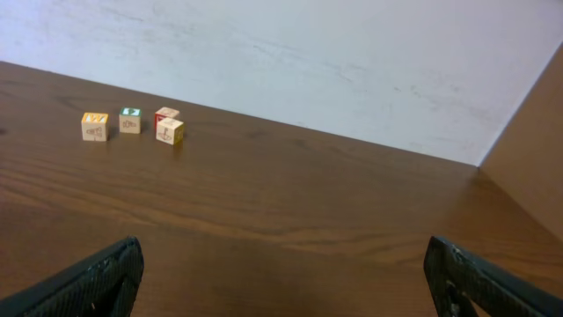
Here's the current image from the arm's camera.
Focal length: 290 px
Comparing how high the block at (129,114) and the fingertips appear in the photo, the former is higher.
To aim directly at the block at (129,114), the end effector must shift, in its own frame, down.
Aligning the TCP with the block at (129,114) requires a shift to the left.
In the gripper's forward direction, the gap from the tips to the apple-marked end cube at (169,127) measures 0.347 m.
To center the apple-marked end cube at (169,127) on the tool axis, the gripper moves 0.172 m left and 0.070 m down.
